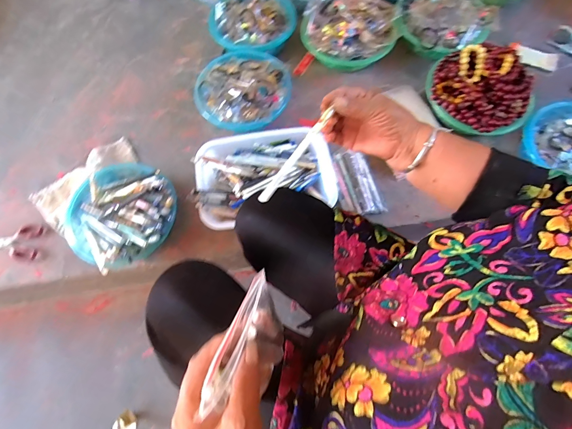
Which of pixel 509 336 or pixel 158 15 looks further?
pixel 158 15

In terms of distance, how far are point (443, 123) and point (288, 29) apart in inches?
18.27

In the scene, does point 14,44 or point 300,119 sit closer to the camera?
point 300,119

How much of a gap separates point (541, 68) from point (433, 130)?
760 mm

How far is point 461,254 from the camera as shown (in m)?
0.264

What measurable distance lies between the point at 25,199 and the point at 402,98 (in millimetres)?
953

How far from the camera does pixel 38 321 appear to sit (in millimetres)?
807

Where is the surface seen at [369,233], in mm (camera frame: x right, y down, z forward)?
(121, 28, 455)

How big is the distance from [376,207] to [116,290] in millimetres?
713

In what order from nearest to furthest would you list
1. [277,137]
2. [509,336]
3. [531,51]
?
1. [509,336]
2. [277,137]
3. [531,51]

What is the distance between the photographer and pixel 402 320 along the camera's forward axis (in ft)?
0.829

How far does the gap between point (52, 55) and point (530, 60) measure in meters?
1.349

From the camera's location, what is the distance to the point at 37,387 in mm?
746

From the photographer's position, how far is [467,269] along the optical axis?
25.0 cm

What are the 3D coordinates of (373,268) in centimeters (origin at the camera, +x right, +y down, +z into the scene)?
(11.7, 7.2, 41.8)

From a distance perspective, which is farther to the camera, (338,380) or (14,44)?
(14,44)

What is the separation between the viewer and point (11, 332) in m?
0.798

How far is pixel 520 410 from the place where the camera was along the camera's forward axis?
0.160 m

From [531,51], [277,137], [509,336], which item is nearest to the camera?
[509,336]

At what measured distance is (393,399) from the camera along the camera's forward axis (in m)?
0.215

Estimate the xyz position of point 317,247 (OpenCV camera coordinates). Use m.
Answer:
(0.049, 0.052, 0.486)

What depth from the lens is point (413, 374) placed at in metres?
0.218

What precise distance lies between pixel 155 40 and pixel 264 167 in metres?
0.653
